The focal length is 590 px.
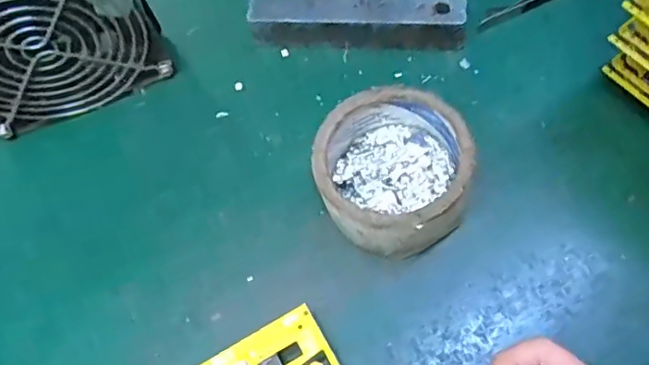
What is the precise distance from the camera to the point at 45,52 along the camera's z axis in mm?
358

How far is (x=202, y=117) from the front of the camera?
393 mm

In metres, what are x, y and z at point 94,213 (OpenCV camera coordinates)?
(-0.137, 0.020, 0.377)

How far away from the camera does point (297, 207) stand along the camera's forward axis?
356 millimetres

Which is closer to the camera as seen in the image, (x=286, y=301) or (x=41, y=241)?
(x=286, y=301)

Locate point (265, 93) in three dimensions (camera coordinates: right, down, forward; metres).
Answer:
(-0.036, -0.057, 0.395)

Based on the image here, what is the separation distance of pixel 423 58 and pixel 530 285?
165 mm

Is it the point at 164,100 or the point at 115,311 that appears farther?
the point at 164,100

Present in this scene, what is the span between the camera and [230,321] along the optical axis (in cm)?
33.1

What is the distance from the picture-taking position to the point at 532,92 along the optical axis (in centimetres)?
36.7

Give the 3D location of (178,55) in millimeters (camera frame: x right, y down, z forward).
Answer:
(-95, -84, 416)

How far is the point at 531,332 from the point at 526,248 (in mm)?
48

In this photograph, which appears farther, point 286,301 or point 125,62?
point 125,62

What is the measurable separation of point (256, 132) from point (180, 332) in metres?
0.130

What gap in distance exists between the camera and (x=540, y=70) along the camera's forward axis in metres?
0.373

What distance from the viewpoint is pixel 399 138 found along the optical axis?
1.164 feet

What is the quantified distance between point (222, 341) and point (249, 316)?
0.019 meters

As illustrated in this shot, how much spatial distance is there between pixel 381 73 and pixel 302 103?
0.055 m

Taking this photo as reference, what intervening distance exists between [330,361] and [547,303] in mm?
123

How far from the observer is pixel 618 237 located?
324 millimetres

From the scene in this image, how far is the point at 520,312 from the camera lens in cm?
31.0
